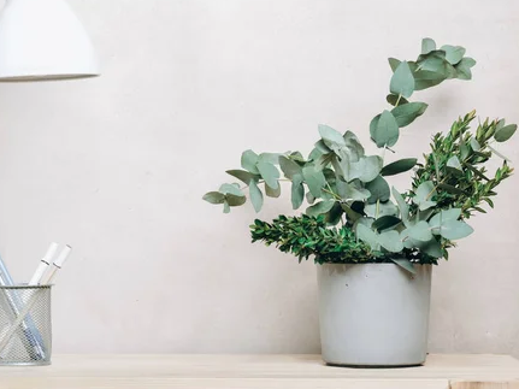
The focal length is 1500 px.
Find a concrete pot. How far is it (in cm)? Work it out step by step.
Position in the image: (373, 314)
Opposite edges: (318, 305), (428, 323)
Span in pixels = sqrt((428 - 318)^2 + (323 - 305)^2) = 111 px
True span ≈ 12.9 cm
Distance from the camera = focal length * true span / span in pixels = 1500 * 12.9 / 111 = 174.3 cm
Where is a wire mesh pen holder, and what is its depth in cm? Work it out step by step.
Position in the image: (19, 325)
Opposite edges: (17, 364), (22, 284)
Span in pixels = sqrt((22 - 17)^2 + (364 - 284)^2) = 80 px
True span ≈ 9.5 cm
Distance from the camera = focal length * true span / span in pixels = 1500 * 9.5 / 80 = 178.1 cm
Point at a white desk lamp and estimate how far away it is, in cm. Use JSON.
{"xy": [6, 58], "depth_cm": 174.5}
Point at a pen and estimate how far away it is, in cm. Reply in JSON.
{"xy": [29, 302], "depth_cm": 179.6}
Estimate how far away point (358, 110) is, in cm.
200.4
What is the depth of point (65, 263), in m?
2.02
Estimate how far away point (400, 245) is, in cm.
170.7
